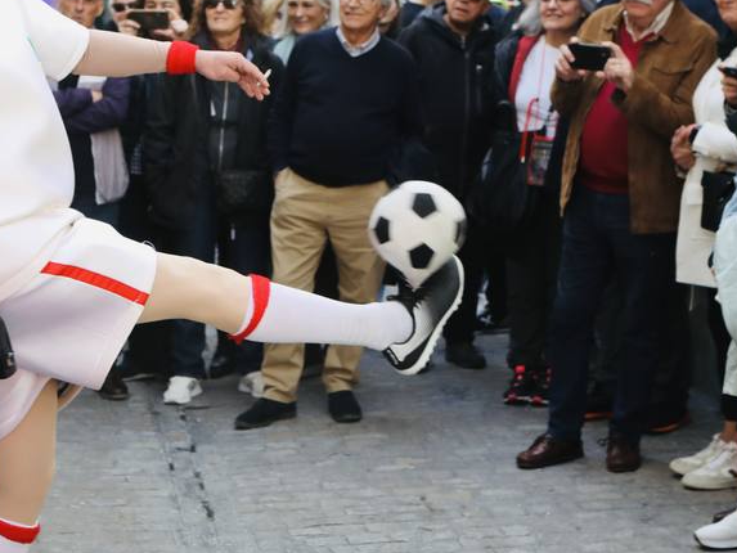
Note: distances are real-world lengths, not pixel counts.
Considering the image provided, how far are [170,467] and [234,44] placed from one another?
209cm

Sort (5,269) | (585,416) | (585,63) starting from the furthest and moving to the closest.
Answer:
(585,416) > (585,63) > (5,269)

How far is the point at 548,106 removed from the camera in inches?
308

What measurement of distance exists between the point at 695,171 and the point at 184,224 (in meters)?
2.68

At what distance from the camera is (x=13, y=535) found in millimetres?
4324

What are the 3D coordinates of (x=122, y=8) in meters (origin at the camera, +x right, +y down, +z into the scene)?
(-1.21, -1.32, 8.95)

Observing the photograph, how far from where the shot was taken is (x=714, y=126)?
625cm

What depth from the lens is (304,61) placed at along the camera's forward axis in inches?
312

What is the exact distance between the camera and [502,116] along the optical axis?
819 centimetres

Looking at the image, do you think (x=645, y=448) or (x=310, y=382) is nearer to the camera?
(x=645, y=448)

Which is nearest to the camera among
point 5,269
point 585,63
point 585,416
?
point 5,269

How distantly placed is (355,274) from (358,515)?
1876 millimetres

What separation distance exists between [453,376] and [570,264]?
6.12 ft

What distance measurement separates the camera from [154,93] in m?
8.12

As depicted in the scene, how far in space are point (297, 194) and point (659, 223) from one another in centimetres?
187

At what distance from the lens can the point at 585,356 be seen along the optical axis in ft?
22.6

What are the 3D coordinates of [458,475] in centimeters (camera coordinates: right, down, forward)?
(33, 74, 690)

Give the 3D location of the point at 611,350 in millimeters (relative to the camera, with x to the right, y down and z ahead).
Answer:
(1013, 307, 7765)

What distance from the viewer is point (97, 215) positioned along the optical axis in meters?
8.33

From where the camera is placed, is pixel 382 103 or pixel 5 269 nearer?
pixel 5 269

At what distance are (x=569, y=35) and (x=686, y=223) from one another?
1611mm

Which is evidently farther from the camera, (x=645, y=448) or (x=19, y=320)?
(x=645, y=448)

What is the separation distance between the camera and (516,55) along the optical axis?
8.15 meters
